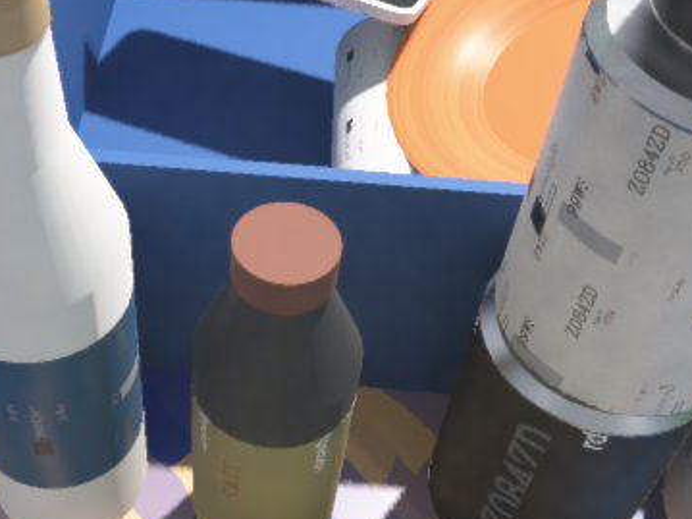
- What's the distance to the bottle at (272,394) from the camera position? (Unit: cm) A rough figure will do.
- 29 centimeters
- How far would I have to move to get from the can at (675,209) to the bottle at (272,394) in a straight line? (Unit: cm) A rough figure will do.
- 12 centimeters
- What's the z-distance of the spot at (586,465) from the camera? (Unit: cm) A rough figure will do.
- 32 centimeters
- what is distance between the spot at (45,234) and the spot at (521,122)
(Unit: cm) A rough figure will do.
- 26 centimeters
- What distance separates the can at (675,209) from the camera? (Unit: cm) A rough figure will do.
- 24 centimeters
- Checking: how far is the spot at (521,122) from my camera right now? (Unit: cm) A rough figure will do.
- 47 centimeters
